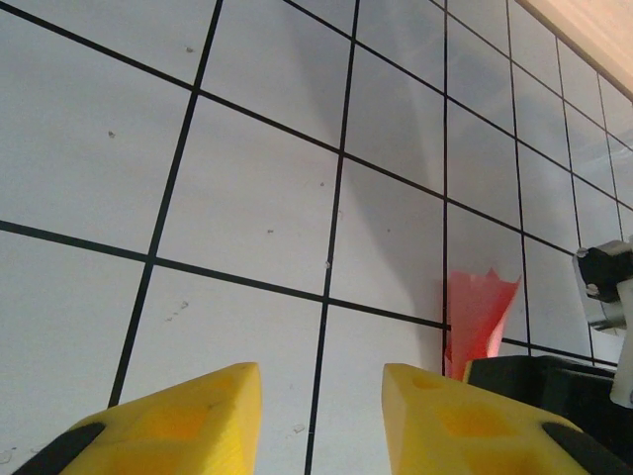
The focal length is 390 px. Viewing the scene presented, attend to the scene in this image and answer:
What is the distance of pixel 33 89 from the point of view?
0.582 feet

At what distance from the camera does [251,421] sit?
83 millimetres

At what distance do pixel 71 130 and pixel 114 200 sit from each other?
0.125 feet

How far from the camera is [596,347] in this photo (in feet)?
1.226

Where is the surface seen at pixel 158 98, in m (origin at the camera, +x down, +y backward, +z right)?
(-0.075, -0.207, -0.083)

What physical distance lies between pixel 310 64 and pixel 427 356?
8.41 inches

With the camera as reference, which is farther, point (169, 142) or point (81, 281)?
point (169, 142)

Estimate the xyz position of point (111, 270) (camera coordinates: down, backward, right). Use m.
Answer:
(0.014, -0.177, -0.092)

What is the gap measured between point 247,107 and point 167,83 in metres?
0.046

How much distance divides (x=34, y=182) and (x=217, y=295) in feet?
0.312

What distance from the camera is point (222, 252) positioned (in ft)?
0.674

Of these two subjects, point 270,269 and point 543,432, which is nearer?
point 543,432

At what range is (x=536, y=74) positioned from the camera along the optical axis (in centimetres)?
44.2

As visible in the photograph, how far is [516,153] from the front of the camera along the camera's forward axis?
38.0 centimetres

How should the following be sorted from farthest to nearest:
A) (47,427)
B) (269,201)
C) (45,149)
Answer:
(269,201) > (45,149) > (47,427)

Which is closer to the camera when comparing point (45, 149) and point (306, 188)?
point (45, 149)

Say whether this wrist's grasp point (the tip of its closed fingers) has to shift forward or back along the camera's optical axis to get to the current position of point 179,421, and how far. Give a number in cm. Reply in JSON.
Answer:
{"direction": "back", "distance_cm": 2.1}

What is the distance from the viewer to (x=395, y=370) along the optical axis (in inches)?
3.30

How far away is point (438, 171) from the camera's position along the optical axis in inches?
12.29

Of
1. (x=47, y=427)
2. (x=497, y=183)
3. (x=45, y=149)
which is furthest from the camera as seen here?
(x=497, y=183)

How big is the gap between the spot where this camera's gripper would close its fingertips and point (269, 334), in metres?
0.119

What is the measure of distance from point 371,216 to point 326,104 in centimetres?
8.2

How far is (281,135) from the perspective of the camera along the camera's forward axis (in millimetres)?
242

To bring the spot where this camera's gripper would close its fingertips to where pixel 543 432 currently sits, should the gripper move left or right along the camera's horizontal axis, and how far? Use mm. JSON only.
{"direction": "right", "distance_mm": 35}

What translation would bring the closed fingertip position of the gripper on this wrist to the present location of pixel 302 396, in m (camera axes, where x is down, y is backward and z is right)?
(0.050, -0.116, -0.008)

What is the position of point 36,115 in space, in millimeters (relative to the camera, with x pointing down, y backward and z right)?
(-56, -176, -126)

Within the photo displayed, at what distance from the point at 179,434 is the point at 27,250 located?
5.31 inches
